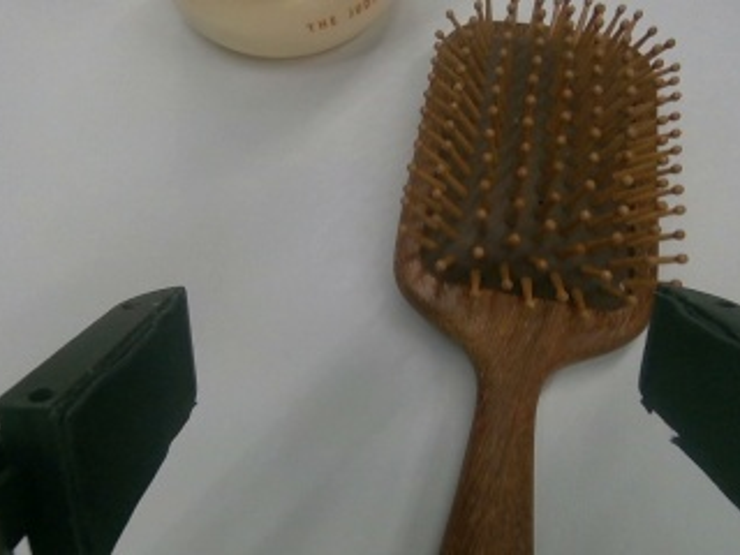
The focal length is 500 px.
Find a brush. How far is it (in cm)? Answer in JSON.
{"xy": [542, 169], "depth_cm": 16.0}
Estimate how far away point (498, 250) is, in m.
0.15
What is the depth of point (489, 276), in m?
0.15
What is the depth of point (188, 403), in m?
0.09
